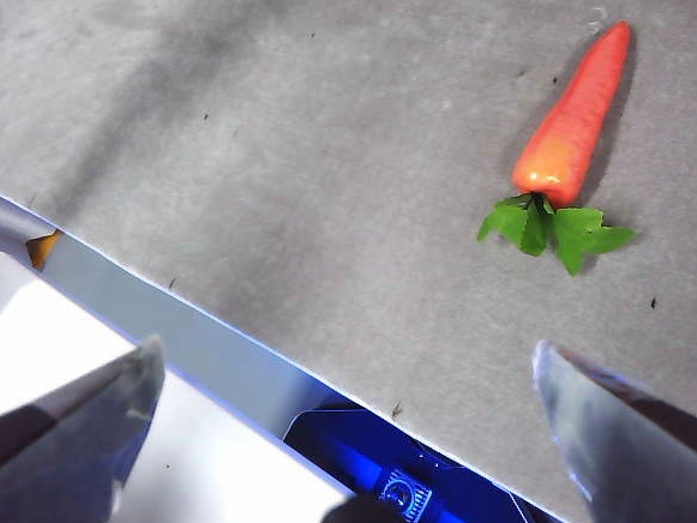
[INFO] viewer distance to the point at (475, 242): 14.1 inches
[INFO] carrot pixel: (572, 121)
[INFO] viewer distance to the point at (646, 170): 12.9 inches
